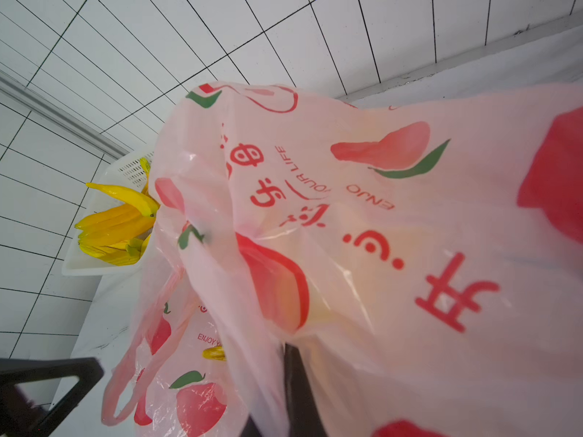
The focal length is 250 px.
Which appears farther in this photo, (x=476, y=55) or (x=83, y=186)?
(x=83, y=186)

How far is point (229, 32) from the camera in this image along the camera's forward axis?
37.6 centimetres

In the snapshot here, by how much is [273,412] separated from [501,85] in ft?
1.26

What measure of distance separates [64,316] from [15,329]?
0.09 meters

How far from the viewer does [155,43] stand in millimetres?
411

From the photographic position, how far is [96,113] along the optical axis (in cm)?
59.9

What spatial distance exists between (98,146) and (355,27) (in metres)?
0.74

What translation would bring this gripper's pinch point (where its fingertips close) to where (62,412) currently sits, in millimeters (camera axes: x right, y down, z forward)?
(-145, 67, 58)

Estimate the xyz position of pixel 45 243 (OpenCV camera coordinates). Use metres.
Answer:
(-0.611, 0.058, 0.585)

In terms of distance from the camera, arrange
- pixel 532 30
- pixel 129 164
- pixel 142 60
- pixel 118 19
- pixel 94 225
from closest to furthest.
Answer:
pixel 532 30 → pixel 118 19 → pixel 142 60 → pixel 94 225 → pixel 129 164

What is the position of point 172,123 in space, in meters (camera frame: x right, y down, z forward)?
(-0.084, -0.062, 0.169)

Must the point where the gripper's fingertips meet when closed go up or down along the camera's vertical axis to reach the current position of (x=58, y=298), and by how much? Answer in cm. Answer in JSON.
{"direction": "down", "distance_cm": 13.8}

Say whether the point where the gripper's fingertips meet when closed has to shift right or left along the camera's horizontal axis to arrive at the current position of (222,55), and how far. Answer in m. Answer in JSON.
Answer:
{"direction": "left", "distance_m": 0.115}

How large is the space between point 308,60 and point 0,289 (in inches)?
30.72

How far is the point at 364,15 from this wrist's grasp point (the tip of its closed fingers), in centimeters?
39.8

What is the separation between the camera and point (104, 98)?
21.48 inches

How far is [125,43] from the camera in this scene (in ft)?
1.38

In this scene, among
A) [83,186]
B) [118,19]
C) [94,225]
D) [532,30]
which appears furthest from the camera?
[83,186]

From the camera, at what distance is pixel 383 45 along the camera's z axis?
35.9cm

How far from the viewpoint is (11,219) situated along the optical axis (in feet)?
1.77

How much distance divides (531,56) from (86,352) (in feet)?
2.93

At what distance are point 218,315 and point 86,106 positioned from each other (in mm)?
734

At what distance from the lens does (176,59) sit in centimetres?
43.0

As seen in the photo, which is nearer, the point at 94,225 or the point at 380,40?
the point at 380,40

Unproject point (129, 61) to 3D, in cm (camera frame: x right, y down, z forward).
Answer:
(-30.6, -27.5, 45.0)

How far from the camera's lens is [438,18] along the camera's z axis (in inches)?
12.67
